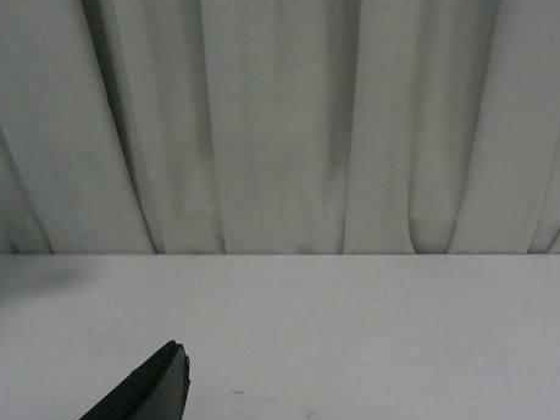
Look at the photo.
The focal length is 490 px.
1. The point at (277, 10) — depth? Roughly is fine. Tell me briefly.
The point at (277, 10) appears at a camera distance of 44 cm.
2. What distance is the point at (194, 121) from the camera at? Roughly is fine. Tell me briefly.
Along the camera's viewing axis, the point at (194, 121) is 52 cm out.
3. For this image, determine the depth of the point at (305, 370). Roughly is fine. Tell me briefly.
From the viewpoint of this photo, the point at (305, 370) is 44 cm away.
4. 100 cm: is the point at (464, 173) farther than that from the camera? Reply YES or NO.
NO.
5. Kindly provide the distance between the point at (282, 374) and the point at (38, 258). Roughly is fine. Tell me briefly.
Measured point to point, the point at (282, 374) and the point at (38, 258) are 37 cm apart.
